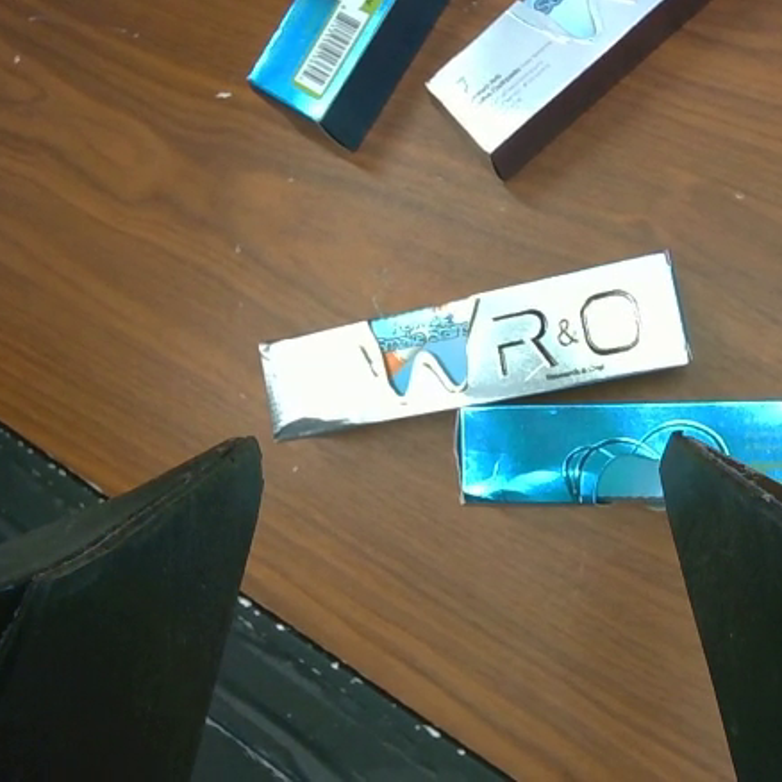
**The blue toothpaste carton seen at (x=357, y=22) within 600 millimetres of the fingers' ends? (yes/no)**
yes

